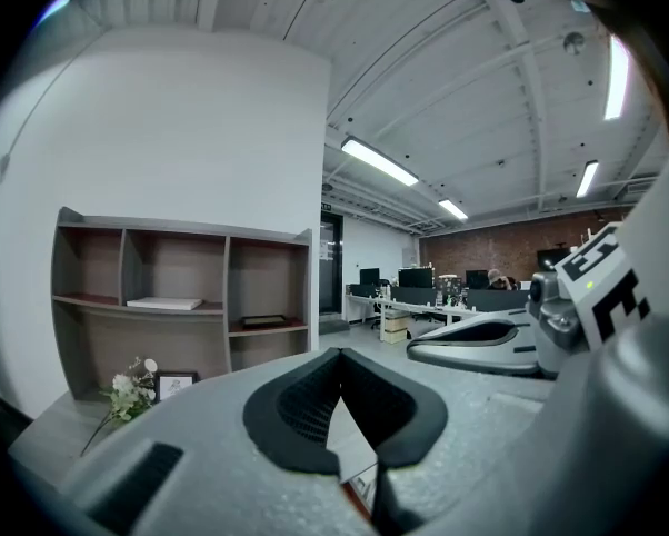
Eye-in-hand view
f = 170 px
Operator: How much farther away does pixel (439, 135) sit than pixel (198, 227)?
Robot: About 3.7 feet.
Operator: Work out whether pixel (418, 184) or pixel (490, 212) is the more distant one.
Robot: Pixel (490, 212).
Operator: How far away does pixel (247, 146) sit from the point where this was shot?
Robot: About 1.8 feet.
Operator: If I'm looking through this camera, how far away is pixel (396, 286)?
Robot: About 8.9 feet.
Operator: Under 10 feet from the camera, pixel (390, 167)?
Robot: Yes.
